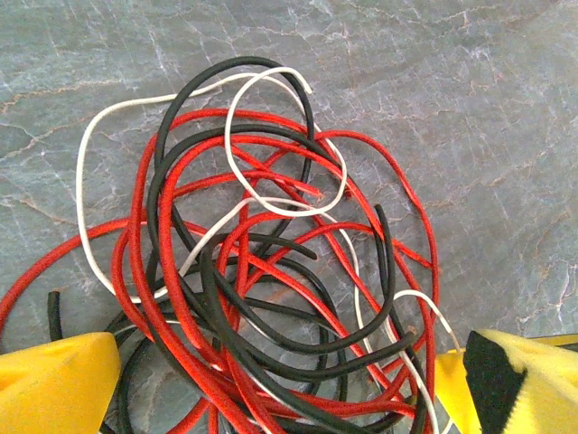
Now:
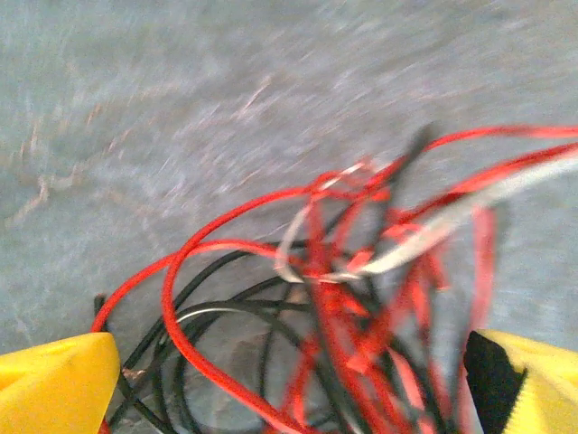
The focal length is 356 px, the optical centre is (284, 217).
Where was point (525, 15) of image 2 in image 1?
[488, 42]
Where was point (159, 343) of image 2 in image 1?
hidden
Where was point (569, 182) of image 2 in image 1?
[514, 210]
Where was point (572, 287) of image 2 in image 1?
[508, 314]
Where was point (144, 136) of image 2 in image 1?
[74, 134]
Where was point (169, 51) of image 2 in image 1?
[111, 39]
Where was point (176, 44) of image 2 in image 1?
[120, 33]
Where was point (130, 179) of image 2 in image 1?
[52, 184]
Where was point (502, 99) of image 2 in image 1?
[460, 124]
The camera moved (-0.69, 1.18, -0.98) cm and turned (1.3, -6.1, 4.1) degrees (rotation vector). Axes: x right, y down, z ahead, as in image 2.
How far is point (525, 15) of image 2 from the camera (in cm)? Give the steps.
Same point in image 1: (488, 42)
Lens distortion: small
Without the rotation = (488, 42) rotated by (-1.3, 6.1, -4.1) degrees = (525, 24)
Parallax in y = 24 − 15 = 9 px, too small to triangulate
Depth ≈ 26.6 cm
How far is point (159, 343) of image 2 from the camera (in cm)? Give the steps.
Same point in image 1: hidden, so can't triangulate
Depth ≈ 12.9 cm
